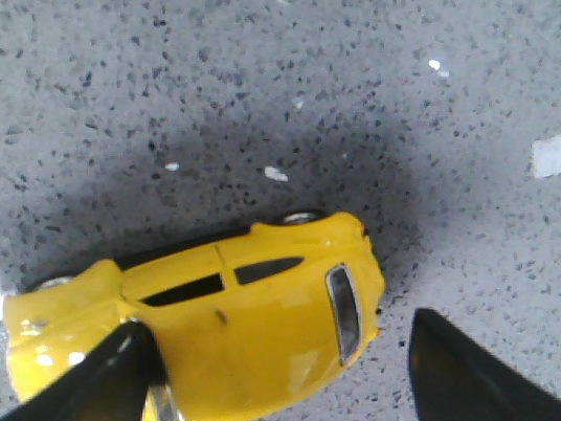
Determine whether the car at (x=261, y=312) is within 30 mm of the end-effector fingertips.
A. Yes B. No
A
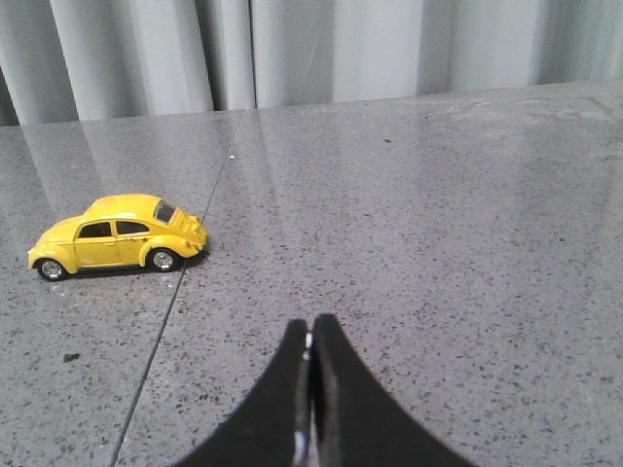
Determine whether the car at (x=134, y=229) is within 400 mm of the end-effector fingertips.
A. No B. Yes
B
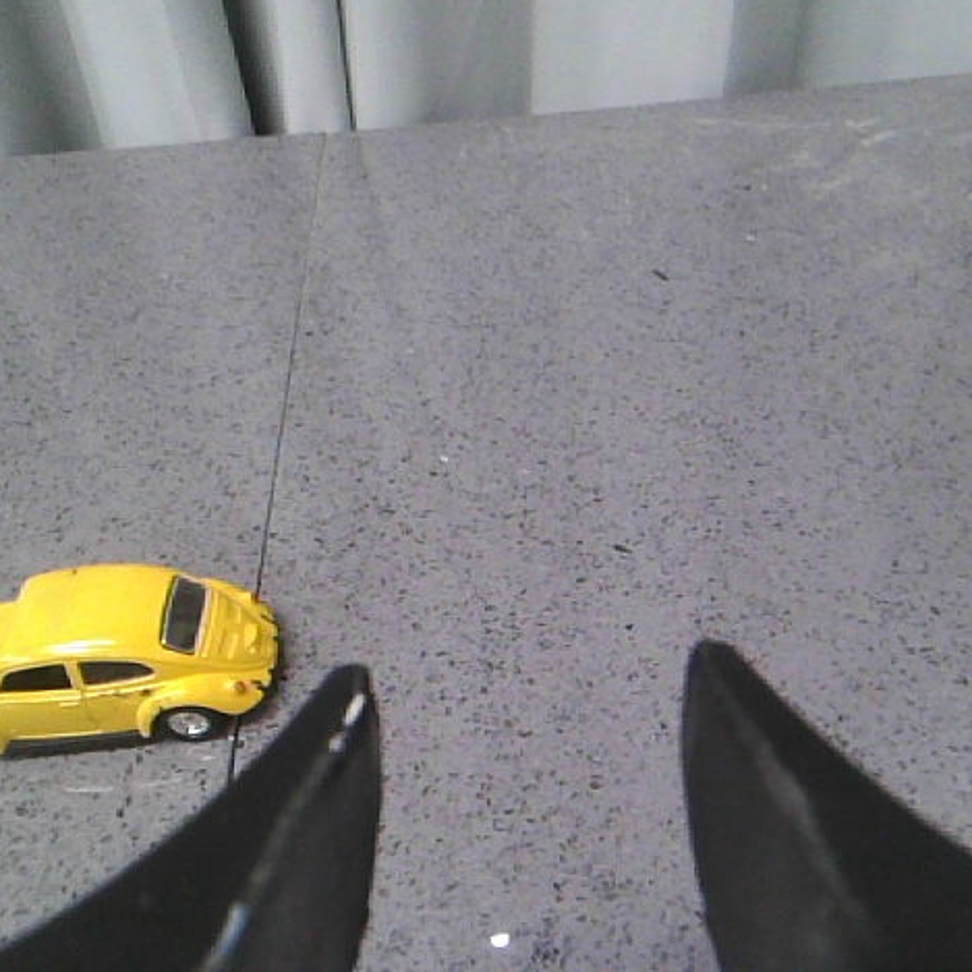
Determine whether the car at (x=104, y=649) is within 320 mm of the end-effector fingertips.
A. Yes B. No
A
